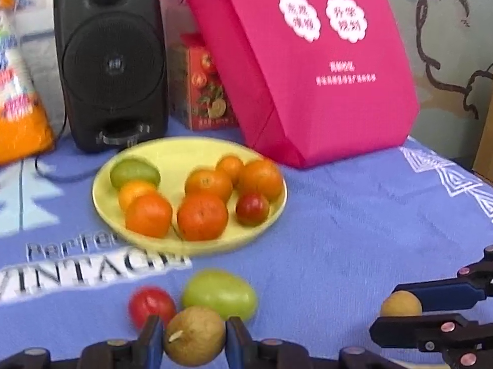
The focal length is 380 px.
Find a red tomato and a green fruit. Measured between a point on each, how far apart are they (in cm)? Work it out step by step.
Red tomato: pixel (148, 301), depth: about 22.5 cm
Green fruit: pixel (223, 292), depth: about 22.3 cm
Offset in the image plane: about 4.6 cm
Depth offset = 22.5 - 22.3 = 0.2 cm
Straight-line distance = sqrt(offset in the image plane^2 + depth offset^2) = sqrt(4.6^2 + 0.2^2) = 4.6 cm
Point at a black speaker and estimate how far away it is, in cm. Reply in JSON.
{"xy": [108, 22], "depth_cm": 36.1}
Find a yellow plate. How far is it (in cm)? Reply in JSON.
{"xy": [175, 156], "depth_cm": 41.4}
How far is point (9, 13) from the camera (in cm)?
37.8
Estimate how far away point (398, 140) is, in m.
0.465
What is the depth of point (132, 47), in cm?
38.4
